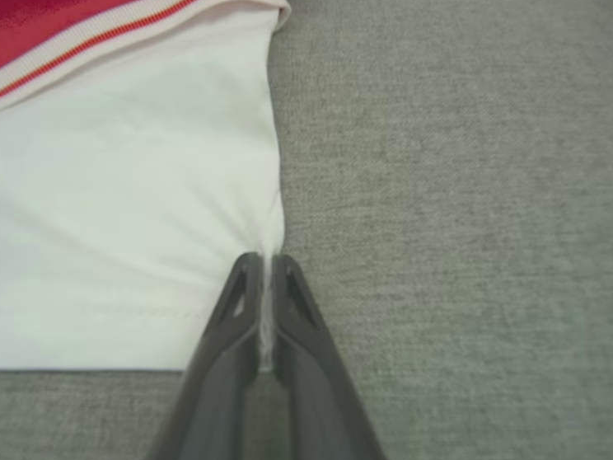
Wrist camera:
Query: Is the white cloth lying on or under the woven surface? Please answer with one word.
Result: On
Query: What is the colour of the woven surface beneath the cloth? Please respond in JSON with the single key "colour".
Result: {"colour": "grey"}
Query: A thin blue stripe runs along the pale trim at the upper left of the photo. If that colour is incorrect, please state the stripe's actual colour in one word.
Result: Red
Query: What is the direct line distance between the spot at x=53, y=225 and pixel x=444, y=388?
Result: Just about 98 mm.
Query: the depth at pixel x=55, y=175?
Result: Approximately 103 mm.
